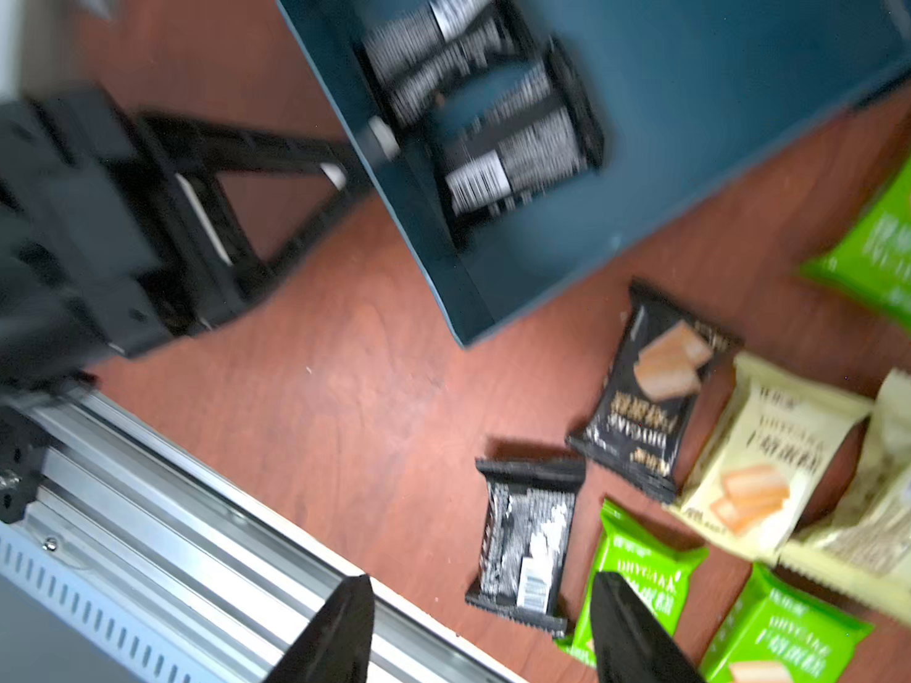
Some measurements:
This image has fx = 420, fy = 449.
If I tell the robot to shift its gripper rightward in the camera frame, will that help it reach the black cookie packet seen at (674, 348)?
yes
To drag the black cookie packet seen at (674, 348) toward the middle of the image, which side of it do you hold, left or right?
left
